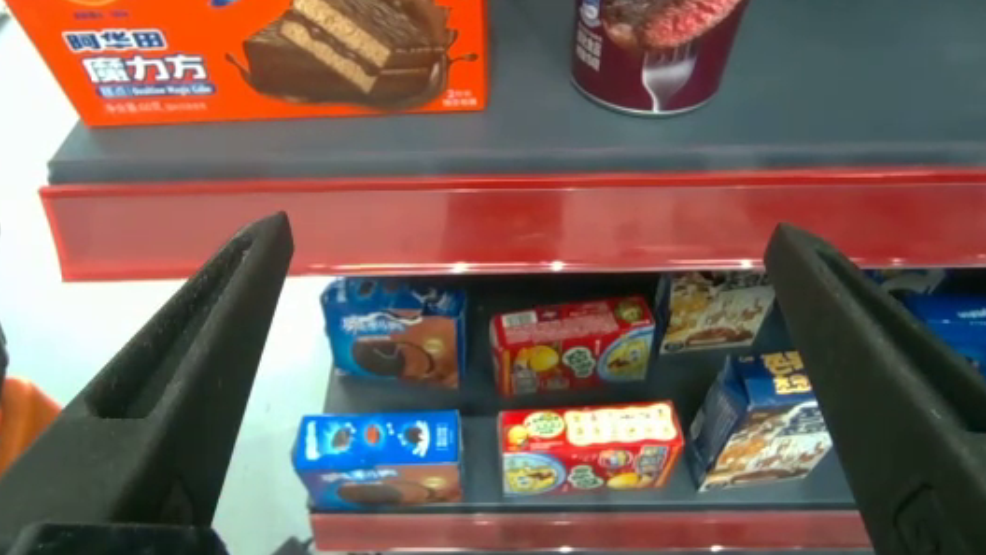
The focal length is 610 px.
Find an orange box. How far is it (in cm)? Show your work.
Pixel: (195, 25)
Opposite edges: (25, 28), (484, 28)
Size in the image = 484 − 25 = 459 px
Physical size ≈ 17.4 cm
Depth = focal length × physical size ÷ size in the image = 610 × 17.4 ÷ 459 = 23.1 cm
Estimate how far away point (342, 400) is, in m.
0.603
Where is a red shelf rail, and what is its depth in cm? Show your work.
Pixel: (904, 217)
Opposite edges: (559, 177), (560, 270)
Size in the image = √((560 − 559)² + (270 − 177)²) = 93 px
Physical size ≈ 3.8 cm
Depth = focal length × physical size ÷ size in the image = 610 × 3.8 ÷ 93 = 24.9 cm
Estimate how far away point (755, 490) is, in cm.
52.3
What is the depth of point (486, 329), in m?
0.617
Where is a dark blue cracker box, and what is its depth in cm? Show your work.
Pixel: (374, 460)
Opposite edges: (294, 464), (460, 458)
Size in the image = √((460 − 294)² + (464 − 458)²) = 166 px
Physical size ≈ 13.1 cm
Depth = focal length × physical size ÷ size in the image = 610 × 13.1 ÷ 166 = 48.1 cm
